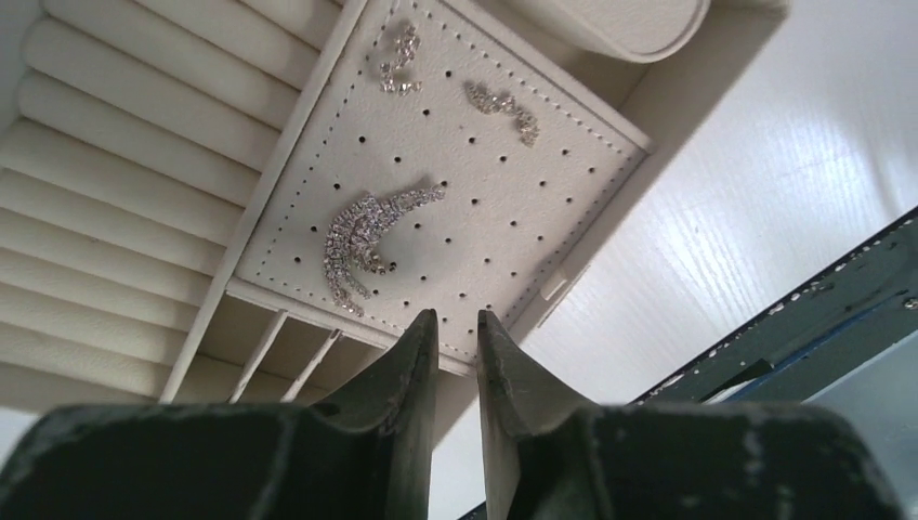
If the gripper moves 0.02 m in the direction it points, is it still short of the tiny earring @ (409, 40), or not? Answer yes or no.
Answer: yes
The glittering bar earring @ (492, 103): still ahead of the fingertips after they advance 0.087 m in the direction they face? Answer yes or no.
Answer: no
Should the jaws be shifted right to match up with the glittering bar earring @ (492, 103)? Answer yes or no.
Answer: yes
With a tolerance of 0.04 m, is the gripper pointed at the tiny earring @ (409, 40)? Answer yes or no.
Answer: no
